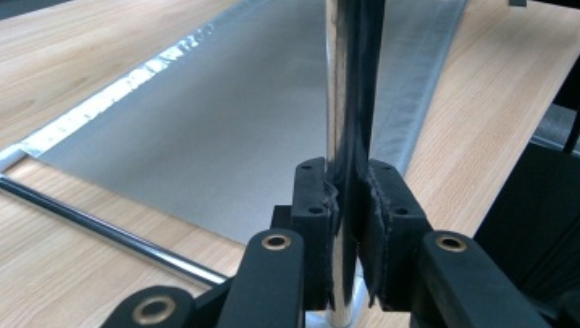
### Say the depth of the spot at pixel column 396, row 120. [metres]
Around 0.28 m.

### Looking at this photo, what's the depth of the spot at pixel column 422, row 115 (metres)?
Estimated at 0.28 m.

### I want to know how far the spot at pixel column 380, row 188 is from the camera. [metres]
The camera is 0.09 m from the spot at pixel column 380, row 188.

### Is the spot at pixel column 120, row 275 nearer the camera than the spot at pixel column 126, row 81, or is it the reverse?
the spot at pixel column 120, row 275

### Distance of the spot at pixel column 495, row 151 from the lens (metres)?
Its depth is about 0.24 m.

